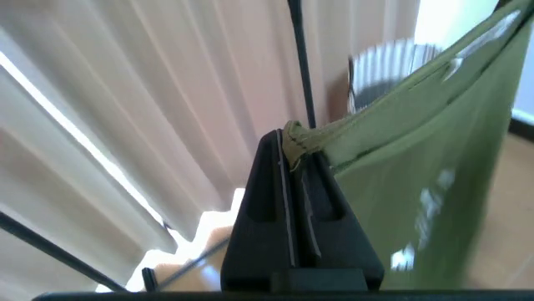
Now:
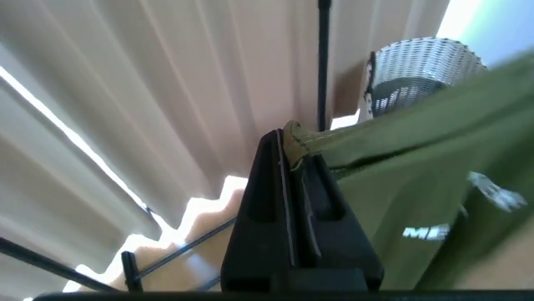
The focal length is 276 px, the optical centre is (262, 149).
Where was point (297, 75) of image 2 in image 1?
[288, 87]
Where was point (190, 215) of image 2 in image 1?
[204, 229]
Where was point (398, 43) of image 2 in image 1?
[375, 49]
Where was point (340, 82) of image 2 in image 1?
[330, 90]
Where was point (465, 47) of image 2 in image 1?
[436, 45]
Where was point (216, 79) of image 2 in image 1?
[216, 95]
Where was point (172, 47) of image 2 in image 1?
[175, 70]
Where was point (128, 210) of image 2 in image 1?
[145, 223]
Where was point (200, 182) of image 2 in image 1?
[211, 195]
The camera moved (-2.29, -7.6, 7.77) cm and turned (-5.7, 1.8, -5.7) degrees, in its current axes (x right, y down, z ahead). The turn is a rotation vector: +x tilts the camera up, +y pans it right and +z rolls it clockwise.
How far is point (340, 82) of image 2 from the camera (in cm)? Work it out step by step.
Same point in image 1: (330, 90)
Lens distortion: small
Corrected for the turn = (330, 90) rotated by (5.7, -1.8, 5.7) degrees = (329, 68)
Parallax in y = 68 - 82 = -14 px
Pixels from centre = 68 - 149 = -81 px
Depth = (focal length * move down - pixels from centre * move ahead) / parallax = (276 * (-7.6) - (-81) * 7.77) / (-14) = (-2097.6 - (-629.37)) / (-14) = -1468.23 / (-14) = 104.9 cm
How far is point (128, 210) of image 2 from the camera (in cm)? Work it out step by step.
Same point in image 1: (145, 223)
Lens distortion: small
Corrected for the turn = (145, 223) rotated by (5.7, -1.8, 5.7) degrees = (132, 183)
Parallax in y = 183 - 210 = -27 px
Pixels from centre = 183 - 149 = 34 px
Depth = (focal length * move down - pixels from centre * move ahead) / parallax = (276 * (-7.6) - 34 * 7.77) / (-27) = (-2097.6 - 264.18) / (-27) = -2361.78 / (-27) = 87.5 cm
